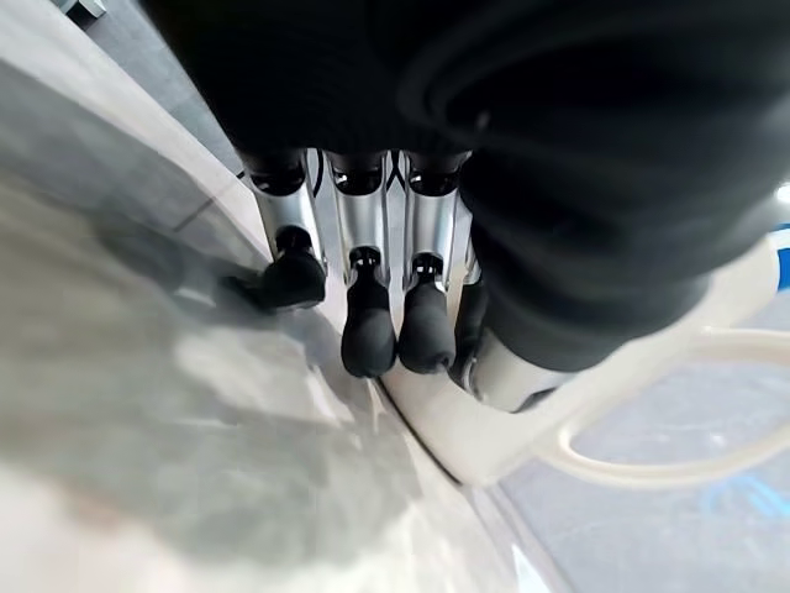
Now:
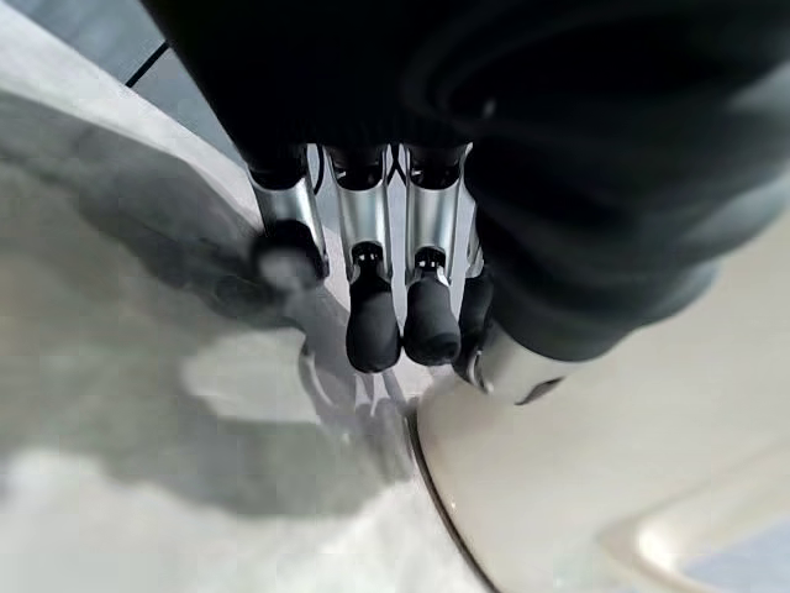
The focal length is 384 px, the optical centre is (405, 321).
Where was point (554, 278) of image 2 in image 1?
on the gripper
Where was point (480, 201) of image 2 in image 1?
on the gripper
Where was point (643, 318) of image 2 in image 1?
on the gripper
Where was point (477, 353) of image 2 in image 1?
on the gripper
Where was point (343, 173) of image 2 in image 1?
on the gripper
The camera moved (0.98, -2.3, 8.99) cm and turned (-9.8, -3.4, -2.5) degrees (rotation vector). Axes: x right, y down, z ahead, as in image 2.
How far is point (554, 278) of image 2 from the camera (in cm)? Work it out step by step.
Match in image 1: it moves with the camera, so can't triangulate
Depth by eye ≈ 7.1 cm
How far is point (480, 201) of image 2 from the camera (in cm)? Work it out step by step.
Match in image 1: it moves with the camera, so can't triangulate
Depth by eye ≈ 7.5 cm
